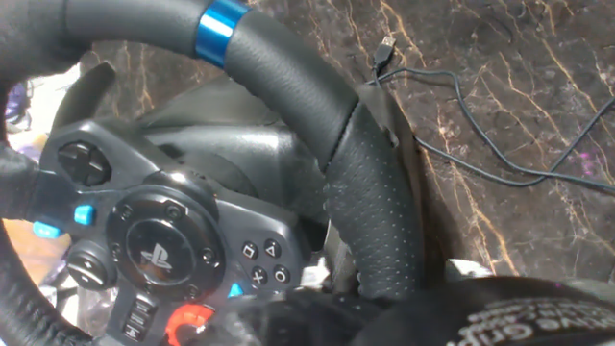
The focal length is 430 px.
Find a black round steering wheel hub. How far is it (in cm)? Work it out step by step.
Position in the image: (160, 229)
Endpoints: (141, 186), (188, 298)
Span in the image = √((188 − 141)² + (298 − 186)²) = 121 px
Real span ≈ 6.7 cm
Depth = focal length × real span / span in the image = 430 × 6.7 / 121 = 23.8 cm
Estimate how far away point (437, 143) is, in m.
0.41
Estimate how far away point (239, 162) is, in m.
0.27
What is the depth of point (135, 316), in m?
0.26
